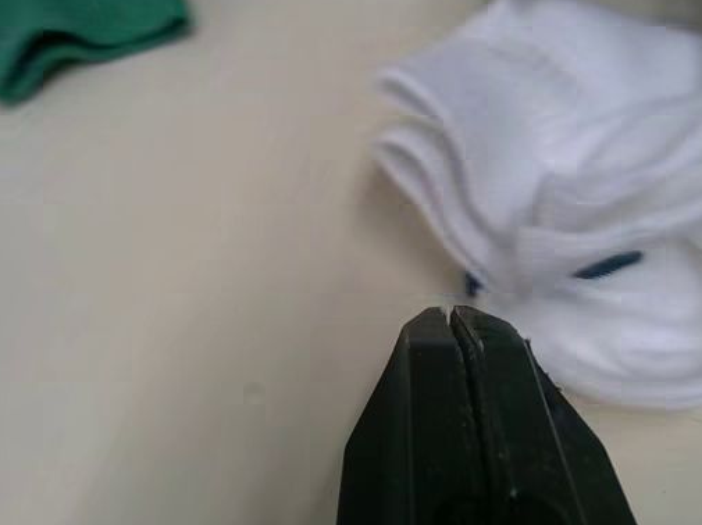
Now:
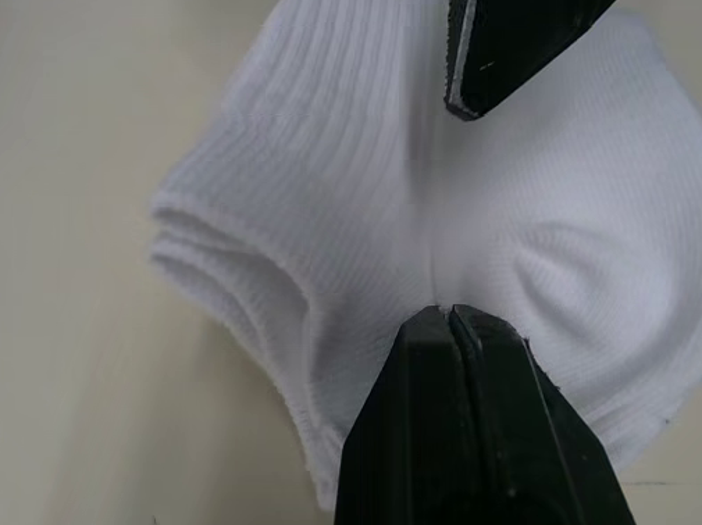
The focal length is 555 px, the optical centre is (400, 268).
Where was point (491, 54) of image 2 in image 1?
moved
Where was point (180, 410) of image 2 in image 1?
[388, 280]
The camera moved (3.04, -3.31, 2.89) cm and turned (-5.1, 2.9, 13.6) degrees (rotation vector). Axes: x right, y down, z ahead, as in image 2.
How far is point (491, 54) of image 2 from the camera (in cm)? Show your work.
Same point in image 1: it moved, so can't triangulate
Depth by eye: about 8.3 cm
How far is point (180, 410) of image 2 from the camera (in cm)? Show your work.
Same point in image 1: (388, 280)
Lens distortion: small
With the camera's turn undone = (388, 280) rotated by (5.1, -2.9, -13.6) degrees = (357, 237)
Shift in x = 357 - 180 = 177 px
Pixels from centre = 357 - 400 = -43 px
Depth = (focal length * move right - pixels from centre * move ahead) / shift = (555 * 3.04 - (-43) * 2.89) / 177 = (1687.2 - (-124.27)) / 177 = 1811.47 / 177 = 10.2 cm
